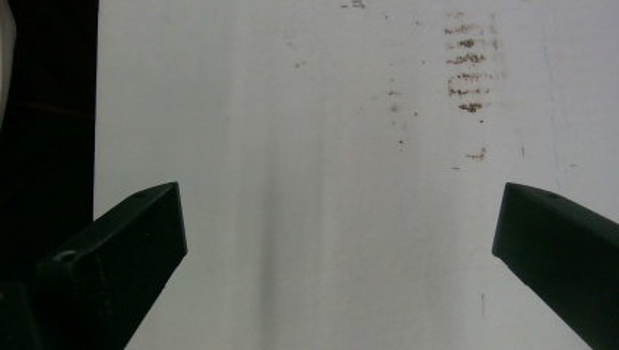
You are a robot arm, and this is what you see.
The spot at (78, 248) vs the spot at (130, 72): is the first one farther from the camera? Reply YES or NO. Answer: NO
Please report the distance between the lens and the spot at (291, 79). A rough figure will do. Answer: 201mm
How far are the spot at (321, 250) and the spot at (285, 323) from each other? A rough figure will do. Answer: 48mm
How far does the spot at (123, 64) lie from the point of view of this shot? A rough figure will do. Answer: 190mm
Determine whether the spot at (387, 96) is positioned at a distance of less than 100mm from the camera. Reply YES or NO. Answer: NO
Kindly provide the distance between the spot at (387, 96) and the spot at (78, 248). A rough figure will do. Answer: 188mm
